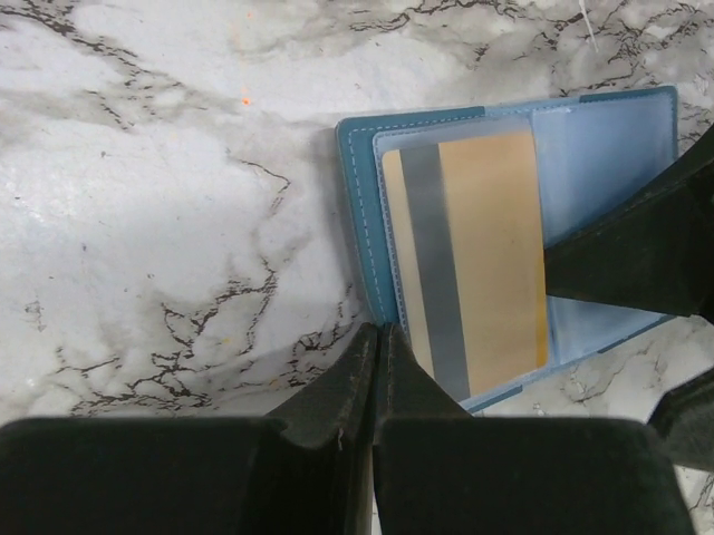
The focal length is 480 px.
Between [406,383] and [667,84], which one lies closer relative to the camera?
[406,383]

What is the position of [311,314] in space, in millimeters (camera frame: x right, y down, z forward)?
(-13, 14, 146)

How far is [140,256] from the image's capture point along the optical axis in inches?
5.03

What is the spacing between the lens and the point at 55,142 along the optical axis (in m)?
0.120

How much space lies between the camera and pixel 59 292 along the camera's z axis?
0.122m

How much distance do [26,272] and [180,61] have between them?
0.207ft

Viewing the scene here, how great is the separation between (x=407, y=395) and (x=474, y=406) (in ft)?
0.297

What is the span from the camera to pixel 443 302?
15.5 centimetres

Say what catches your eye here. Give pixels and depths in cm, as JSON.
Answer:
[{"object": "card holder", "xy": [608, 145], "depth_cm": 18.2}, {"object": "yellow card", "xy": [485, 256], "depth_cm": 15.8}]

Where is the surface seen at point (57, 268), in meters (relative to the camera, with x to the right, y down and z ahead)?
(-0.071, 0.000, 0.121)

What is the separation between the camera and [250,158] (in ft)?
0.449

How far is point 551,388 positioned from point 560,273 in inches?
2.08

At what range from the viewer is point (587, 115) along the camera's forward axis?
0.577 ft

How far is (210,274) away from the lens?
0.441ft

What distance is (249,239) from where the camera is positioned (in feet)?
0.452

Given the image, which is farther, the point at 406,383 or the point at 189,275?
the point at 189,275

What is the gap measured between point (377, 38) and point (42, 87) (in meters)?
0.089

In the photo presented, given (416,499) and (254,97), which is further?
(254,97)
